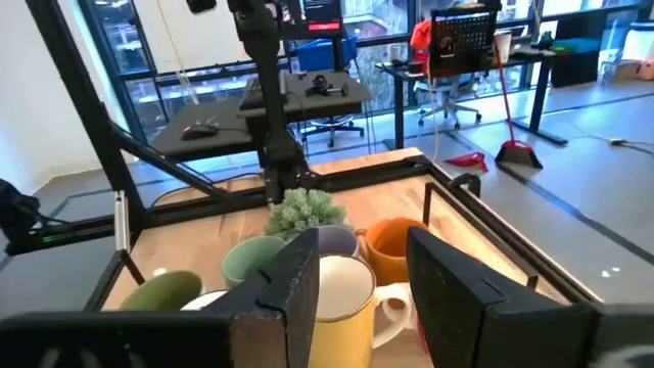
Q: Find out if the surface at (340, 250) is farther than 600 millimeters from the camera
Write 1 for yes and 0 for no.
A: 0
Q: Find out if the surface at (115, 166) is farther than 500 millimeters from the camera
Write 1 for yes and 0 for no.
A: 1
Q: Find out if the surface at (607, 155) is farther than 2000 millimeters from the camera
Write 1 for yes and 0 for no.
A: 1
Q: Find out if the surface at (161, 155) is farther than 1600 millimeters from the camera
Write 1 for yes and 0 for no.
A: 0
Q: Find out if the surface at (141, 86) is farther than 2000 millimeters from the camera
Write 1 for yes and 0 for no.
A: 1
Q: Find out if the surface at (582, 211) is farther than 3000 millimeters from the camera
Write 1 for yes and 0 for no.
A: 0
